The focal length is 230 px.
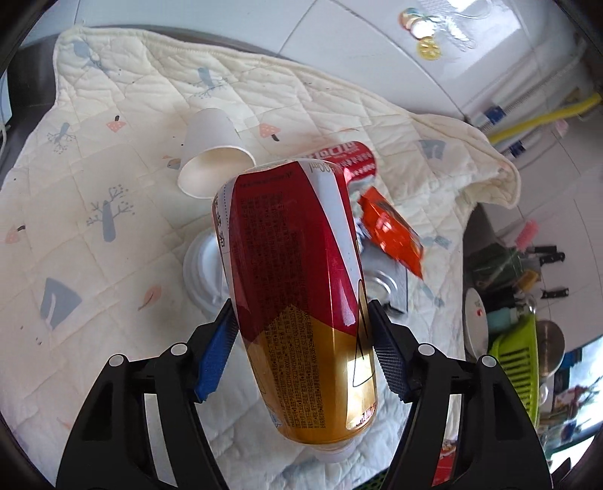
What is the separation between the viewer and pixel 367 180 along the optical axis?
0.28 meters

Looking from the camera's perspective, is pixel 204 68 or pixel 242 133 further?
pixel 242 133

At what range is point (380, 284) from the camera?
0.741ft

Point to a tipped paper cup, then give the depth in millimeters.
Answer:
(211, 158), 242 millimeters

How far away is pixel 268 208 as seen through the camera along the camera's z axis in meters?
0.09

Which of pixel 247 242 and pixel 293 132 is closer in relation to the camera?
pixel 247 242

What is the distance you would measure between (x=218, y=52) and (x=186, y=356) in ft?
0.92

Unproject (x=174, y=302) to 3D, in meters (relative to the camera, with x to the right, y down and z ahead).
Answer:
(-0.107, 0.049, 0.167)

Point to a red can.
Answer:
(339, 158)

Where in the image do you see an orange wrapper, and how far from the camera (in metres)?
[392, 234], 0.224 metres

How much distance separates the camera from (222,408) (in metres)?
0.15

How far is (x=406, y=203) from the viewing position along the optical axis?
339 mm

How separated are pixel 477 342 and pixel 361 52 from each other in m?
0.65

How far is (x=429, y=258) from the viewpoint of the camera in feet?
1.26

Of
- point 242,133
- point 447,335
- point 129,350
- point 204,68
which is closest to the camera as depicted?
point 129,350

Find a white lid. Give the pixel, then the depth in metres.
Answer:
[200, 264], 0.183 metres

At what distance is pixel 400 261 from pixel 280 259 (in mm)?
179

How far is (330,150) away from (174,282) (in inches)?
8.87

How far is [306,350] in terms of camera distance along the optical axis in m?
0.09

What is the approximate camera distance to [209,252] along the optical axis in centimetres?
18.9

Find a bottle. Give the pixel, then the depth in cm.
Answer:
[302, 294], 8.7 cm

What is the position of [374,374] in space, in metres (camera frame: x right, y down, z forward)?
(0.035, 0.064, 0.098)
